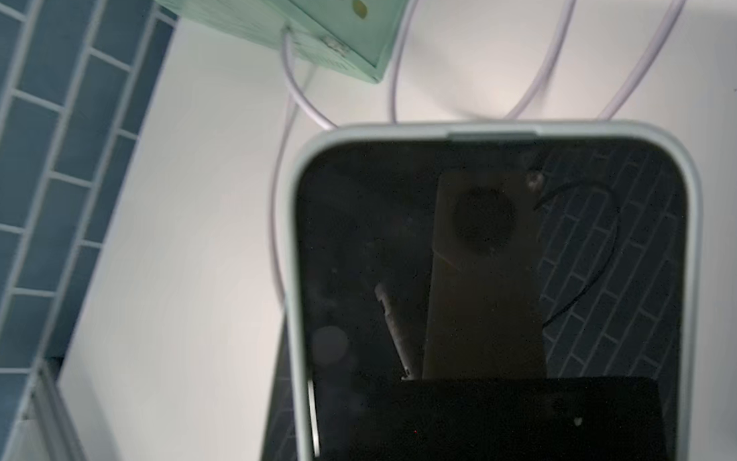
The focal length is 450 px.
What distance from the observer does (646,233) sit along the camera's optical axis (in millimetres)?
69

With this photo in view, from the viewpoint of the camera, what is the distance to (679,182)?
0.068m

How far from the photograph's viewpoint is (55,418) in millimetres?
541

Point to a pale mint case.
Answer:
(496, 290)

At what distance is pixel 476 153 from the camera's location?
7.6cm

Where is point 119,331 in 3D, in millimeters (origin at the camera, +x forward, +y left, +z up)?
(481, 222, -91)

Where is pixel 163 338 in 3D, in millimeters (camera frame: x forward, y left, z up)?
(413, 160, -85)

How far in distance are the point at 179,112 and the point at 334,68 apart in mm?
236

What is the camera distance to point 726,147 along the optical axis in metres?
0.138

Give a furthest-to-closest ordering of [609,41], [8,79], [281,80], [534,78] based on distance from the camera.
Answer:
1. [8,79]
2. [281,80]
3. [534,78]
4. [609,41]

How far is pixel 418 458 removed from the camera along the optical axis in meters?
0.077

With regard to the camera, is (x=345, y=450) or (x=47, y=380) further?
(x=47, y=380)

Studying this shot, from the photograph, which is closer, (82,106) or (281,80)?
(281,80)

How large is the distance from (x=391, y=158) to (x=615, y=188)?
38 millimetres

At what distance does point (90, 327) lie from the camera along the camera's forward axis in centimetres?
53.6

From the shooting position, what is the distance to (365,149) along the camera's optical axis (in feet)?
0.262

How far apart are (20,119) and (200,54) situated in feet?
0.607
